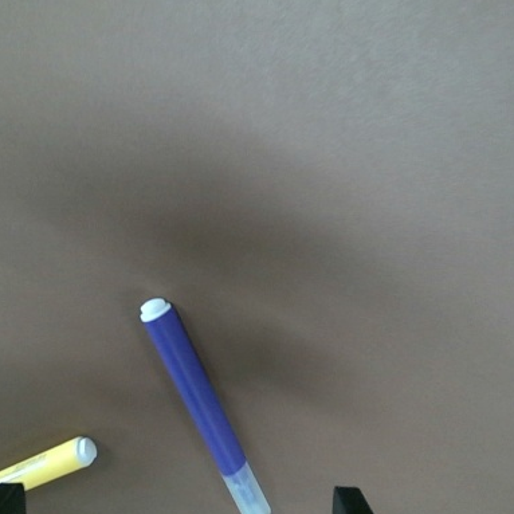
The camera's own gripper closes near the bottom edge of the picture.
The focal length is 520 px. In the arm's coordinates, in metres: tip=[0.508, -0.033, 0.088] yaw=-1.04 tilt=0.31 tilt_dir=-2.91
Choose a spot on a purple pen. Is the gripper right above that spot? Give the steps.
Purple pen: pixel (160, 318)
Spot straight below the gripper: (210, 354)
Error right in the image ≈ -0.022 m
Error up in the image ≈ 0.022 m
Image right, in the arm's axes = (cos(yaw), sin(yaw)) = (cos(-1.04), sin(-1.04)) = (0.506, -0.862)
Image up, in the arm's axes = (-sin(yaw), cos(yaw)) = (0.862, 0.506)
Move = error right × image right + error up × image up = -0.022 × (0.506, -0.862) + 0.022 × (0.862, 0.506) = (0.008, 0.030) m
Goal = tip + move = (0.508, -0.033) + (0.008, 0.030) = (0.516, -0.003) m
Distance to move = √(0.008² + 0.030²) = 0.031 m
Lined up (within 0.02 m)? 0.031 ≥ 0.02, so no
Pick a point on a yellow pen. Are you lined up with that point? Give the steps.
Yellow pen: pixel (73, 455)
Spot straight below the gripper: (210, 354)
Error right in the image ≈ -0.073 m
Error up in the image ≈ -0.057 m
Image right, in the arm's axes = (cos(yaw), sin(yaw)) = (cos(-1.04), sin(-1.04)) = (0.506, -0.862)
Image up, in the arm's axes = (-sin(yaw), cos(yaw)) = (0.862, 0.506)
Move = error right × image right + error up × image up = -0.073 × (0.506, -0.862) + (-0.057) × (0.862, 0.506) = (-0.086, 0.034) m
Goal = tip + move = (0.508, -0.033) + (-0.086, 0.034) = (0.422, 0.001) m
Distance to move = √((-0.086)² + 0.034²) = 0.092 m
Lined up (within 0.02 m)? 0.092 ≥ 0.02, so no
